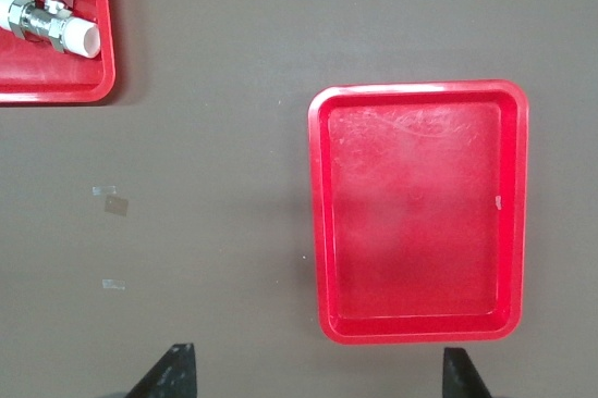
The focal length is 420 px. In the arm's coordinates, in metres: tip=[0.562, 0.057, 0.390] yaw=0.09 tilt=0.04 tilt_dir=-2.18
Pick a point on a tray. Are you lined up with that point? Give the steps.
Tray: pixel (419, 211)
Spot straight below the gripper: (347, 204)
Error right in the image ~ 0.095 m
Error up in the image ~ -0.010 m
Image right, in the arm's axes = (cos(yaw), sin(yaw)) = (cos(0.09), sin(0.09)) = (0.996, 0.090)
Image up, in the arm's axes = (-sin(yaw), cos(yaw)) = (-0.090, 0.996)
Move = error right * image right + error up * image up = 0.095 * (0.996, 0.090) + (-0.010) * (-0.090, 0.996) = (0.096, -0.001) m
Goal = tip + move = (0.562, 0.057) + (0.096, -0.001) = (0.658, 0.056) m
Distance to move = sqrt(0.096**2 + (-0.001)**2) = 0.096 m
Lined up (within 0.02 m)? 0.096 >= 0.02, so no
